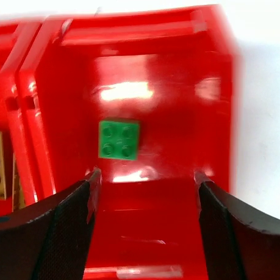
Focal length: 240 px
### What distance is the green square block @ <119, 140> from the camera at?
Approx. 20.1 centimeters

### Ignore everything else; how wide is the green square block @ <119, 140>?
Approx. 3.3 centimeters

